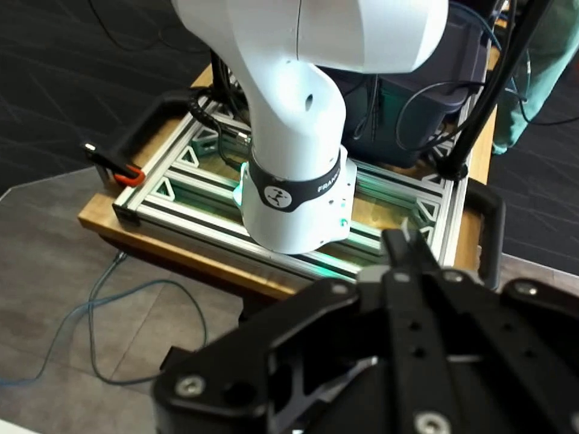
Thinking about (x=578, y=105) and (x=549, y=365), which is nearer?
(x=549, y=365)

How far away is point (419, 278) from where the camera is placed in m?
0.128

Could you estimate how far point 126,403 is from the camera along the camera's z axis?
4.370 ft

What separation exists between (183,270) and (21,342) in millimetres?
998

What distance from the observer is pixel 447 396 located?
0.073m

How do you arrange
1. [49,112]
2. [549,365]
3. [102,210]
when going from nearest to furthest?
1. [549,365]
2. [102,210]
3. [49,112]

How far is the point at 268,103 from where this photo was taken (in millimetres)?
453

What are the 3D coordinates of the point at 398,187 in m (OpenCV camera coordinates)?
(0.184, -0.050, 0.733)

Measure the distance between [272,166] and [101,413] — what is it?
3.701 feet

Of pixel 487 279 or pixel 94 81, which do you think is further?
pixel 94 81

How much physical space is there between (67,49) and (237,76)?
2.267 meters

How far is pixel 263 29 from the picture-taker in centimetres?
38.6

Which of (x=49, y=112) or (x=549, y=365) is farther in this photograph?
(x=49, y=112)

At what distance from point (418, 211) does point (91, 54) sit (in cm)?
215.7

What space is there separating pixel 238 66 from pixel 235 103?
351 mm

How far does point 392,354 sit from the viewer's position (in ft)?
0.287

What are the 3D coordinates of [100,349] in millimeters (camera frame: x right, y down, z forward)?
(-585, 412, 1421)

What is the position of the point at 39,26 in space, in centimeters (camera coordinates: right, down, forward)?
(-130.3, -100.1, 241.9)

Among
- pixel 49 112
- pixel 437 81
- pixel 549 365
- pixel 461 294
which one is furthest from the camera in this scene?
pixel 49 112

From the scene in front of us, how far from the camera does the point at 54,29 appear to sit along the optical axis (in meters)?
2.416

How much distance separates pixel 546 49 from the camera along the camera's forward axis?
4.450ft

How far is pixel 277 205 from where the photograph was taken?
56.8 centimetres

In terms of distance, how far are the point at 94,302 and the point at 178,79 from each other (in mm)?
1216
